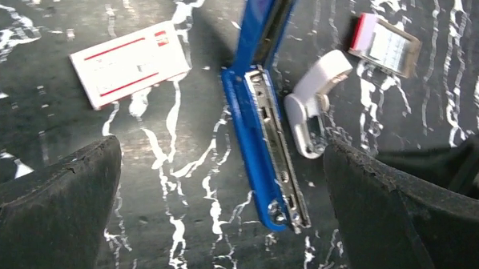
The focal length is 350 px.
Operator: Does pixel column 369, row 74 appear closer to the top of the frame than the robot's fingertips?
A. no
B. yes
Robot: B. yes
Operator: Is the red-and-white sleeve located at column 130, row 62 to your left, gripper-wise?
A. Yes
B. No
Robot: A. Yes
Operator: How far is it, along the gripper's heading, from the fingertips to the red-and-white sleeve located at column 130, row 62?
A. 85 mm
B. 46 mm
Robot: A. 85 mm
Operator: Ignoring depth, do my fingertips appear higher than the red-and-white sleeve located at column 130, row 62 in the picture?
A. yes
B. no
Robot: B. no
